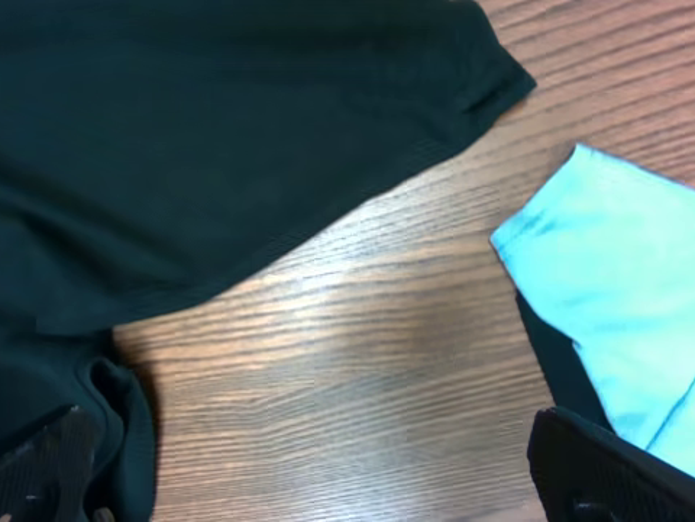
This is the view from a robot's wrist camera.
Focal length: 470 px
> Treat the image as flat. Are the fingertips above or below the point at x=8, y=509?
above
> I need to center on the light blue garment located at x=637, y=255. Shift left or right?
right
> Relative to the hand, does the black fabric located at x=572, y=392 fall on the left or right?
right
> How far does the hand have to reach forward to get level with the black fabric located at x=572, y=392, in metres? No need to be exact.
roughly 0.14 m
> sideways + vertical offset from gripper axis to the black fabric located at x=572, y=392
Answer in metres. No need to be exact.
right: 0.15 m and down: 0.11 m
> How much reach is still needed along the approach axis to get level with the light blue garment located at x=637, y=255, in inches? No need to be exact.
roughly 6 in
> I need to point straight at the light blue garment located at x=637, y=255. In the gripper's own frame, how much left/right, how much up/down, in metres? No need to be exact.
right: 0.17 m and down: 0.03 m
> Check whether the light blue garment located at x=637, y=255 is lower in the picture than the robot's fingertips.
no
